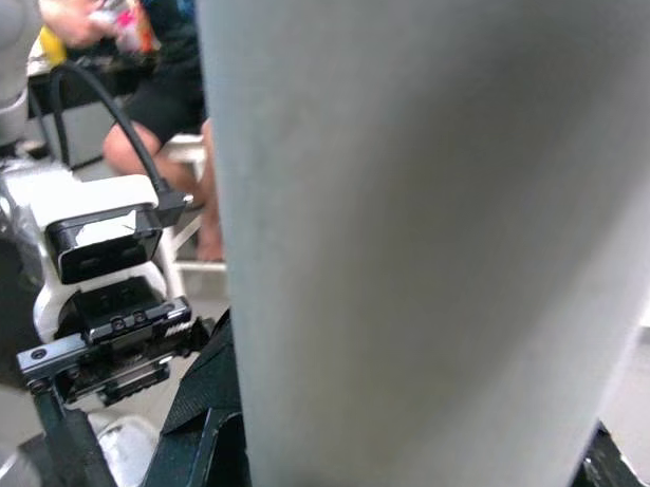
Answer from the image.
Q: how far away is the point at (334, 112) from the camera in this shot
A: 3.9 cm
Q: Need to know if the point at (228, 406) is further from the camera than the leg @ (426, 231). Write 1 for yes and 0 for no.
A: 1
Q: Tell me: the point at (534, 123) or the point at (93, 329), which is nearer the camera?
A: the point at (534, 123)
